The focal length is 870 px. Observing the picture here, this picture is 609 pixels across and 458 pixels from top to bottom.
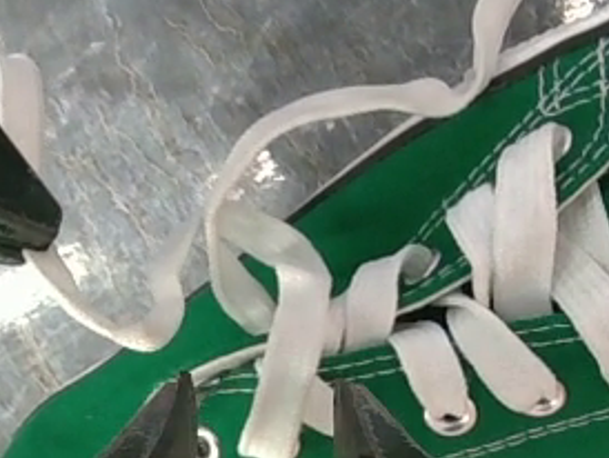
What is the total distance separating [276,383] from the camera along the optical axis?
0.160m

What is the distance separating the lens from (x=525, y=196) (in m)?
0.157

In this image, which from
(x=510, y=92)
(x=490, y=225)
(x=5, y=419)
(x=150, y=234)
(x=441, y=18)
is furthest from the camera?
(x=5, y=419)

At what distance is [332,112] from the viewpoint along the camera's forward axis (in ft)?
0.740

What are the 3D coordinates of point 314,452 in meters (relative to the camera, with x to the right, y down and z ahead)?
(0.002, 0.044, 0.170)

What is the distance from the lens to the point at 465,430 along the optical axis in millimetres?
164

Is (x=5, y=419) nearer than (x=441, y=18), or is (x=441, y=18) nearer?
(x=441, y=18)

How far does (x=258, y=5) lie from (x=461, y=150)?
0.272 feet

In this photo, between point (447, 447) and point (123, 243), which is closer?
point (447, 447)

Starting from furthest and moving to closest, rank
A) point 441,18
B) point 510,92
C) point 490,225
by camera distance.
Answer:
point 441,18 → point 510,92 → point 490,225

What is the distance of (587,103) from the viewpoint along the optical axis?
16.9 centimetres

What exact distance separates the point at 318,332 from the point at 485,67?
0.072 metres

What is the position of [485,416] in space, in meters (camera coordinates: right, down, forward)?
(0.034, 0.036, 0.164)

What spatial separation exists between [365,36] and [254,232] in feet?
0.249

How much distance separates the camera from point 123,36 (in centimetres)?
25.9

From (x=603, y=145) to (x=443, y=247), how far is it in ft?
0.115

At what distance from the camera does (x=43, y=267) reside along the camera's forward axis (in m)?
0.174

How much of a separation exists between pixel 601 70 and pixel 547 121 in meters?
0.014

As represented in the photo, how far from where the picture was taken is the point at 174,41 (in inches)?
9.91

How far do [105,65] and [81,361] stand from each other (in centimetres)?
9.1

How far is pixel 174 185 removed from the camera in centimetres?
25.3

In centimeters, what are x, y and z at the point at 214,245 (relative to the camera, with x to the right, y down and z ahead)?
(-1.9, 0.4, 17.9)

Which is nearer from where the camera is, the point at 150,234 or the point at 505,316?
the point at 505,316
